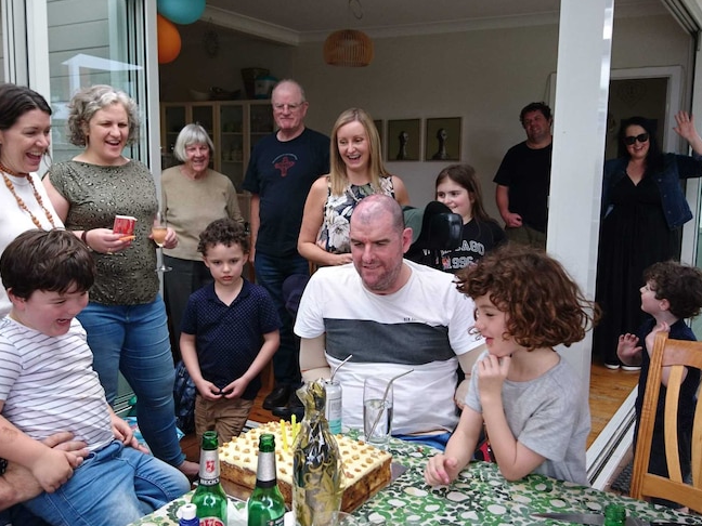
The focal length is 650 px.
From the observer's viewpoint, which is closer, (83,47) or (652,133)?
(83,47)

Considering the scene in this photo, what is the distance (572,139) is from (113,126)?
164cm

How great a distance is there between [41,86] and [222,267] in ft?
3.67

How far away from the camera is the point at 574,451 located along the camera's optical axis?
150 cm

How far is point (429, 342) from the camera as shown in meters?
1.97

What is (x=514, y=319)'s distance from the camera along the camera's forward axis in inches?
58.3

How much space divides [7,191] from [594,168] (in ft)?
6.28

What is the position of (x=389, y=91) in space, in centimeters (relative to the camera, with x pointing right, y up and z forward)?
(38, 173, 654)

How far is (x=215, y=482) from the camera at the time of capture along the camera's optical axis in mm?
1089

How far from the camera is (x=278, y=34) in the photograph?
655 cm

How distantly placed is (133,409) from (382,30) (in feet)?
15.0

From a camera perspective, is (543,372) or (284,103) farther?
(284,103)

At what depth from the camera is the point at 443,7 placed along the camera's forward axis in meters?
5.60

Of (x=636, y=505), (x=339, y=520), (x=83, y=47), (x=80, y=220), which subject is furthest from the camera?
(x=83, y=47)

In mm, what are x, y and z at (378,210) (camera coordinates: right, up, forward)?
(80, 154, 1908)

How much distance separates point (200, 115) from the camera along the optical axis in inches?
272

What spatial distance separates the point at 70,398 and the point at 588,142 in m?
1.75

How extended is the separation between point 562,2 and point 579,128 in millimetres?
429

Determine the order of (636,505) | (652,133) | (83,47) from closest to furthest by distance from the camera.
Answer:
1. (636,505)
2. (83,47)
3. (652,133)

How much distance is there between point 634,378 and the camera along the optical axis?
184 inches

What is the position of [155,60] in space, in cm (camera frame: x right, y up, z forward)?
(-102, 106, 333)

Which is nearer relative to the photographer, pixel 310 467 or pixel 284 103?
pixel 310 467

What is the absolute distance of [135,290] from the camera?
243 centimetres
